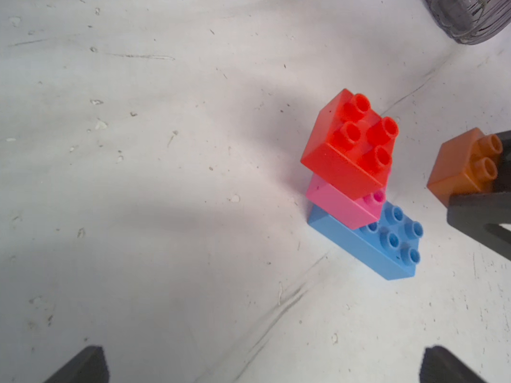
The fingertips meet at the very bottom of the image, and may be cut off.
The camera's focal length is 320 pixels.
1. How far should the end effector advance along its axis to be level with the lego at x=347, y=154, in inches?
Around 2.3 in forward.
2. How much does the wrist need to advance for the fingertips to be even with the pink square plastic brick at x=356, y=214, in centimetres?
That'd be 6.9 cm.
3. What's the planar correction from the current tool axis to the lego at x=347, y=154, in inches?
The gripper should go 1.3 in right and 1.6 in up.
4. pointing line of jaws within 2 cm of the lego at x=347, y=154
no
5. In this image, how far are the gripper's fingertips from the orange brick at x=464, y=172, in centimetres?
Estimated at 10.9 cm.
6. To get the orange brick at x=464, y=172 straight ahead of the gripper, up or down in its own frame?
Move up.
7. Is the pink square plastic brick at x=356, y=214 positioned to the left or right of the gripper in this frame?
Right, I think.
